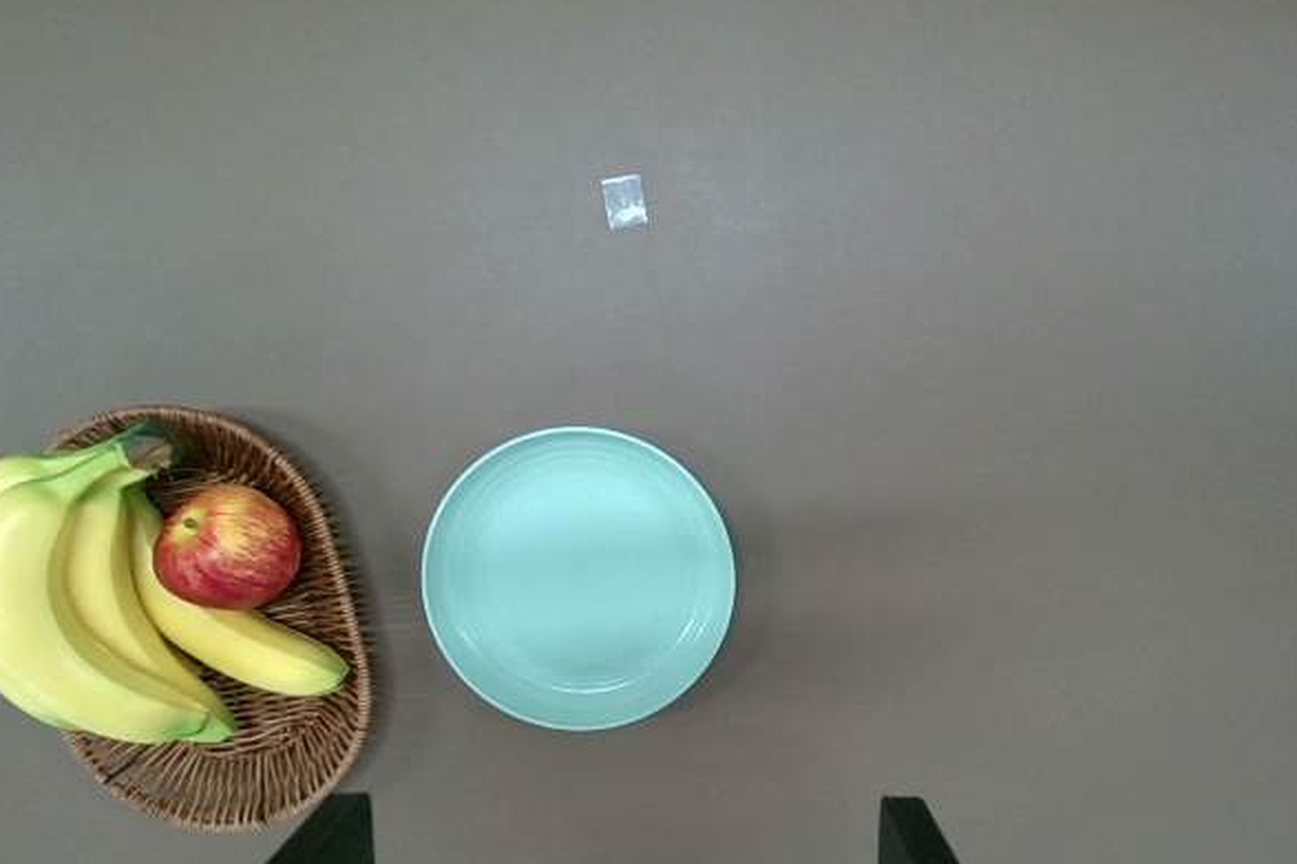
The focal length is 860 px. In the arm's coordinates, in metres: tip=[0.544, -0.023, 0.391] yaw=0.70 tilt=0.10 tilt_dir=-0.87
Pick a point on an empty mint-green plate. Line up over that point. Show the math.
Empty mint-green plate: pixel (577, 580)
Spot straight below the gripper: (666, 476)
Offset right in the picture ≈ -0.060 m
Offset up in the picture ≈ -0.070 m
Picture right, in the arm's axes = (cos(yaw), sin(yaw)) = (cos(0.70), sin(0.70)) = (0.765, 0.644)
Picture up, in the arm's axes = (-sin(yaw), cos(yaw)) = (-0.644, 0.765)
Move = offset right × picture right + offset up × picture up = -0.060 × (0.765, 0.644) + (-0.070) × (-0.644, 0.765) = (-0.001, -0.092) m
New position = tip + move = (0.544, -0.023) + (-0.001, -0.092) = (0.543, -0.115) m
Distance to move = √((-0.001)² + (-0.092)²) = 0.092 m
Lined up before moving (within 0.02 m)? 0.092 ≥ 0.02, so no
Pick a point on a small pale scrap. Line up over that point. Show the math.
Small pale scrap: pixel (624, 202)
Spot straight below the gripper: (666, 476)
Offset right in the picture ≈ -0.024 m
Offset up in the picture ≈ 0.169 m
Picture right, in the arm's axes = (cos(yaw), sin(yaw)) = (cos(0.70), sin(0.70)) = (0.765, 0.644)
Picture up, in the arm's axes = (-sin(yaw), cos(yaw)) = (-0.644, 0.765)
Move = offset right × picture right + offset up × picture up = -0.024 × (0.765, 0.644) + 0.169 × (-0.644, 0.765) = (-0.127, 0.114) m
New position = tip + move = (0.544, -0.023) + (-0.127, 0.114) = (0.417, 0.091) m
Distance to move = √((-0.127)² + 0.114²) = 0.171 m
Lined up before moving (within 0.02 m)? 0.171 ≥ 0.02, so no
